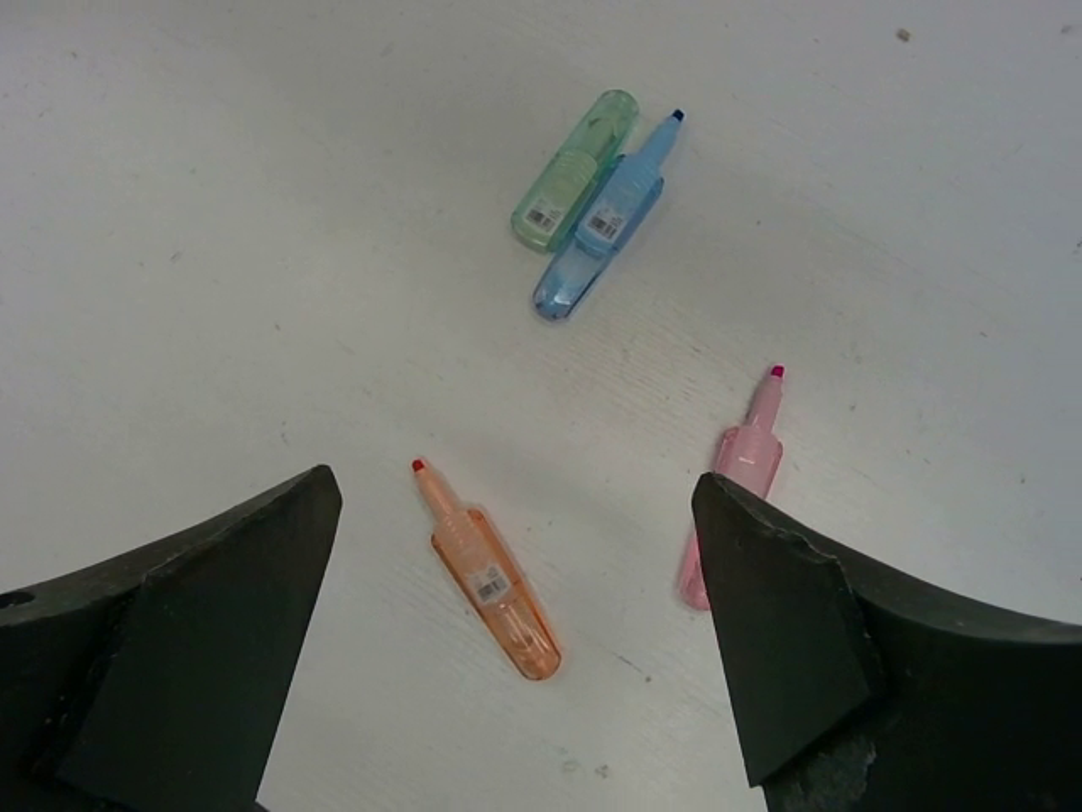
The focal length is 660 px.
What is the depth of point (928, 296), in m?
0.31
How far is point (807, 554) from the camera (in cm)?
9.6
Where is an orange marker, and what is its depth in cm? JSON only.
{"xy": [475, 557], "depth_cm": 30.4}
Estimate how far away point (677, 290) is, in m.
0.32
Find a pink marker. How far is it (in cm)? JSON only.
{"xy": [749, 455], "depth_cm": 29.7}
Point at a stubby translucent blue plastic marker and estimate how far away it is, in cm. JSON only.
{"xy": [633, 186], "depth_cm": 30.8}
